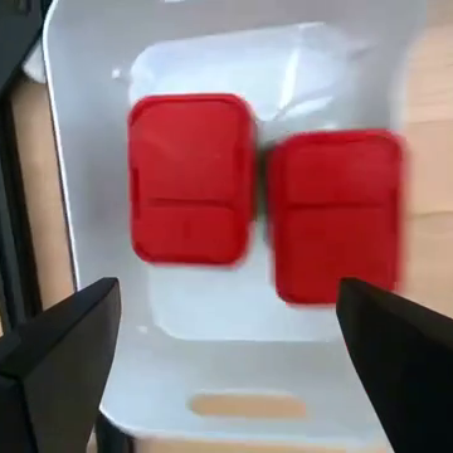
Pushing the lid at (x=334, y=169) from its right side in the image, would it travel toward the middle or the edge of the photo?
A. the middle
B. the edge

A

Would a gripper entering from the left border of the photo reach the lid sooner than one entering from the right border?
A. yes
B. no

B

